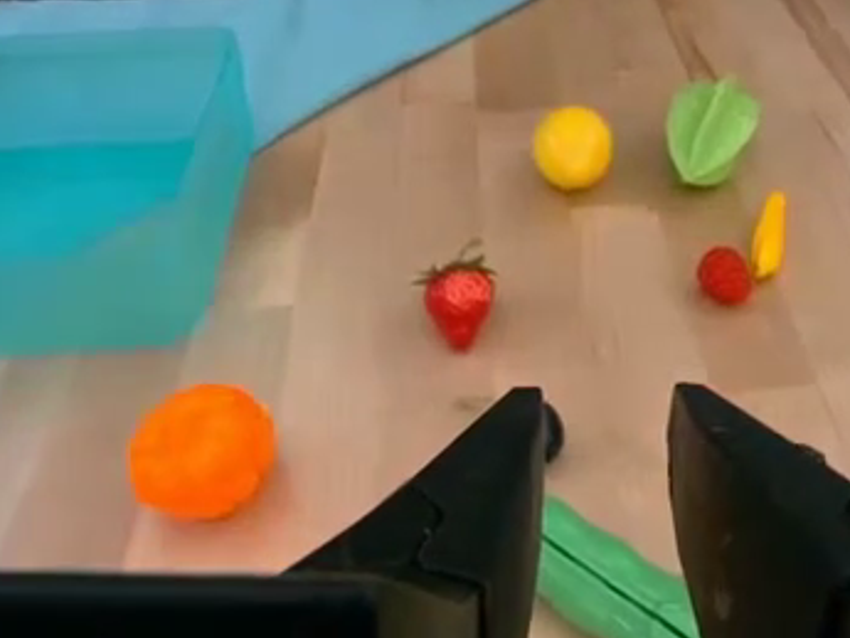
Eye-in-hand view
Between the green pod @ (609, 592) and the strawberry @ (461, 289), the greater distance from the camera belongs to the strawberry.
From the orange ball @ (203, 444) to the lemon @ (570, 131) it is 23.5 cm.
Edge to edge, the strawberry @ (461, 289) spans 3.1 cm.
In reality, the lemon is 4.2 cm wide.
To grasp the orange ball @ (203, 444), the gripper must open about 5.0 cm.
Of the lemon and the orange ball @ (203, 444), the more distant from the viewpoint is the lemon.
